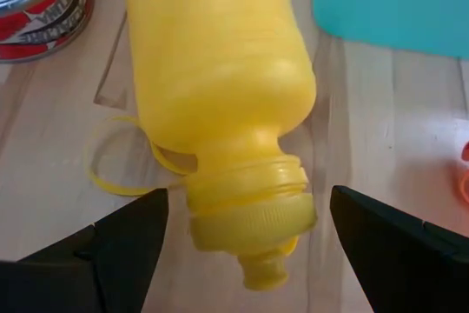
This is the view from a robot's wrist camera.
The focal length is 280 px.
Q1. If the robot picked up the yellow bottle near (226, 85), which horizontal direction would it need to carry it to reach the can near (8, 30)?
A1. Left

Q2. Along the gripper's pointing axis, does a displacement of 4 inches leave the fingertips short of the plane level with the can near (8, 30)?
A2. No

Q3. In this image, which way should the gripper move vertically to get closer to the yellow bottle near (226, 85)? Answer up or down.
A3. Up

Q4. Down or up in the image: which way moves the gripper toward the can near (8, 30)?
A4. Up

